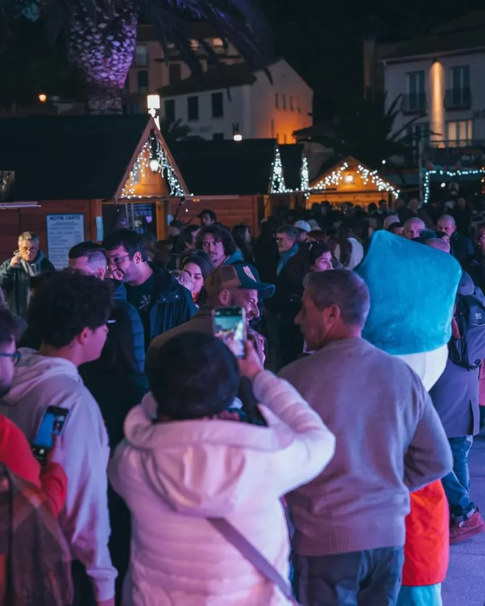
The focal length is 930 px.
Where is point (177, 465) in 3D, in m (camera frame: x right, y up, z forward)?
(-0.18, -0.44, 2.54)

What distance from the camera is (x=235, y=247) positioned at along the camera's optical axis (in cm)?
866

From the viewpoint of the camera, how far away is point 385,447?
132 inches

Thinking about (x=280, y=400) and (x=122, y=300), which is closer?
(x=280, y=400)

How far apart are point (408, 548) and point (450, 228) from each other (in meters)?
7.53

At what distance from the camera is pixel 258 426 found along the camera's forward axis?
2623 mm

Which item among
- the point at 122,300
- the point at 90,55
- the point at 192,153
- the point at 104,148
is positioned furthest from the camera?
the point at 192,153

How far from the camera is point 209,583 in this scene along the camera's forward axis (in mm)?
2586

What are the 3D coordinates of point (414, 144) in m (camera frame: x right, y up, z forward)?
(10.32, 9.49, 55.91)

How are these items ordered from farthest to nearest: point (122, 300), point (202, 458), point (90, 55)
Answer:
point (90, 55) > point (122, 300) > point (202, 458)

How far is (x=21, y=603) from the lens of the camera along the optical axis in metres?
2.80

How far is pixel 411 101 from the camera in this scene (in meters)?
56.6

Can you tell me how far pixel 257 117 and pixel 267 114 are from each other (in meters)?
1.60

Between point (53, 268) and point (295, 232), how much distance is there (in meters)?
2.64

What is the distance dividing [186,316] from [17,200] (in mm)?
7252

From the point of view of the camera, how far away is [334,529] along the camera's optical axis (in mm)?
3307

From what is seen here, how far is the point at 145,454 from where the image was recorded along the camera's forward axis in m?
2.62

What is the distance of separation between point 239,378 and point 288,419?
7.7 inches

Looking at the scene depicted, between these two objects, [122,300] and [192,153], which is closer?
[122,300]

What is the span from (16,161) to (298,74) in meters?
58.7

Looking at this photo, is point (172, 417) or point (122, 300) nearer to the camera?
point (172, 417)

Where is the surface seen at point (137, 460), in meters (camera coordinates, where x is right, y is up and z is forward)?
(-0.30, -0.45, 2.65)

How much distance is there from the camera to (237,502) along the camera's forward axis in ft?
8.28
